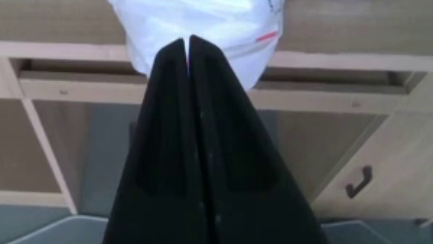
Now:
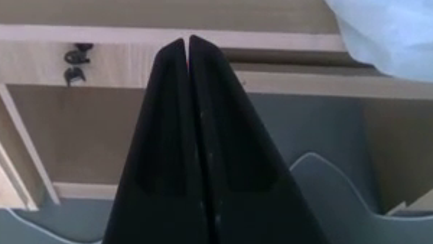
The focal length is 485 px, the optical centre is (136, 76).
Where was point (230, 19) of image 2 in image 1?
[18, 29]
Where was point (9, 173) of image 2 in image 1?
out of view
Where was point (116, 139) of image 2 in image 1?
[15, 144]
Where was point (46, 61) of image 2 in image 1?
out of view
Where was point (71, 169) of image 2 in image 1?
out of view
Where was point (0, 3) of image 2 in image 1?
out of view
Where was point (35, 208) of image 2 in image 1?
out of view
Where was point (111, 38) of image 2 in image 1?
out of view
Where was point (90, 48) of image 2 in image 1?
out of view
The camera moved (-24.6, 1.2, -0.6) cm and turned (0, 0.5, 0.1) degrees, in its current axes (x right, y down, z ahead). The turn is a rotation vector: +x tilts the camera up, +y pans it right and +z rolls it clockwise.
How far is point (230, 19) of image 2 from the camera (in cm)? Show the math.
Same point in image 1: (18, 29)
Lens distortion: small
Without the rotation = (18, 29) rotated by (0, -0.5, -0.1) degrees = (13, 29)
Disparity in x = 13 - 230 = -217 px
Pixels from centre = 13 - 136 = -123 px
Depth = (focal length * move right - pixels from centre * move ahead) / disparity = (485 * (-24.6) - (-123) * (-0.6)) / (-217) = (-11931 - 73.8) / (-217) = -12004.8 / (-217) = 55.3 cm
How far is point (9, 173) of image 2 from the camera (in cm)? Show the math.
Same point in image 1: out of view, so can't triangulate
Estimated depth ≈ 94.9 cm
